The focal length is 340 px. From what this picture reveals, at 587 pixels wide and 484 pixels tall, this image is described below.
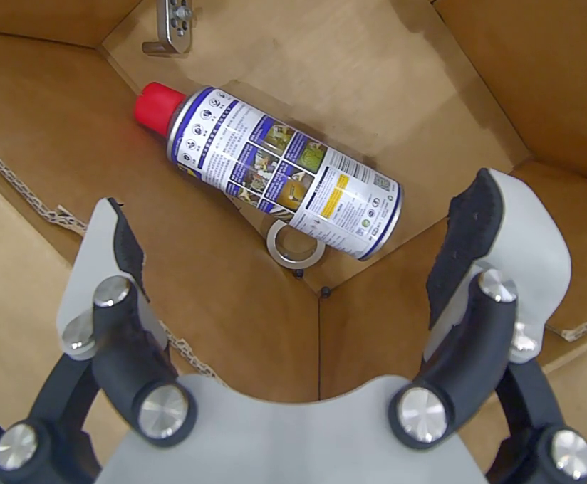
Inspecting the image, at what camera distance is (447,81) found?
23.6 centimetres

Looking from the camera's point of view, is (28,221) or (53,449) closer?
(53,449)

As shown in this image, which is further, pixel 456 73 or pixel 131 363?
pixel 456 73

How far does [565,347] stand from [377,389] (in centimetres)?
13.7

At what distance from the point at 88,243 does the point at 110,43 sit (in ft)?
0.741

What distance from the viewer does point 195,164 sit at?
0.722 feet

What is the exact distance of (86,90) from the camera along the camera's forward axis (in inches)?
8.14

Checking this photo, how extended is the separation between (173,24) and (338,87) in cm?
12.8

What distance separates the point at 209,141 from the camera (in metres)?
0.209

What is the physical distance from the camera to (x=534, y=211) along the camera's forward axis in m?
0.078

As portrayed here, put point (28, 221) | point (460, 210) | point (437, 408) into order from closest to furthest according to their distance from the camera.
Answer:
point (437, 408) < point (460, 210) < point (28, 221)

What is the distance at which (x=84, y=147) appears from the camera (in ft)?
0.586

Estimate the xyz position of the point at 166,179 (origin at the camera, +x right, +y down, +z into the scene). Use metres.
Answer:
(-0.086, -0.041, 0.226)

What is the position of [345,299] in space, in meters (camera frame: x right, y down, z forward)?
(0.042, 0.048, 0.297)

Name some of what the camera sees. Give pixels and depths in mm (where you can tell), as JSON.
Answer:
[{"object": "small metal bracket", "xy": [174, 23], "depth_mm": 220}, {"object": "metal ring", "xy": [292, 248]}, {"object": "spray can", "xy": [283, 173], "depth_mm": 213}]

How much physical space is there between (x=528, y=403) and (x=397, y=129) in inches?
8.70

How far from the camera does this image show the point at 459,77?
0.235 metres

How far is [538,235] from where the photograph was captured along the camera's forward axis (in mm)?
75
